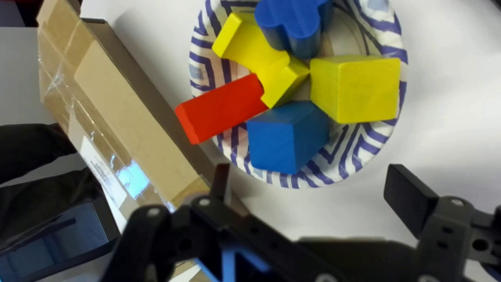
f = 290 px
Operator: Please tell me whether the cardboard box or the faceted blue block at pixel x=287, y=135 is farther from the camera. Tell me briefly.
Robot: I think the cardboard box.
Operator: How wide is the red block at pixel x=222, y=108, for grasping purposes? (in centimetres) Tell me briefly.
Robot: roughly 2.8 centimeters
Operator: In this picture, how far from the camera is the striped bowl? (in centimetres) Tell me briefly.
Robot: About 17.6 centimeters from the camera.
Operator: Which is the more distant of the notched yellow block at pixel x=254, y=44 and the lobed blue block at pixel x=292, y=19? Tell me briefly.
Robot: The notched yellow block is the more distant one.
Operator: Guess how far the red block at pixel x=222, y=108 is from the lens. (in centimetres) Tell me briefly.
Robot: I'd estimate 18.9 centimeters.
Operator: Estimate the distance from the camera to the plain-faced yellow block at pixel x=364, y=89. (in centimetres) Answer in a sentence.
Robot: The camera is 13.2 centimeters from the plain-faced yellow block at pixel x=364, y=89.
Operator: The length of the red block at pixel x=222, y=108 is what? (in centimetres) Tell me briefly.
Robot: Estimated 6.2 centimeters.
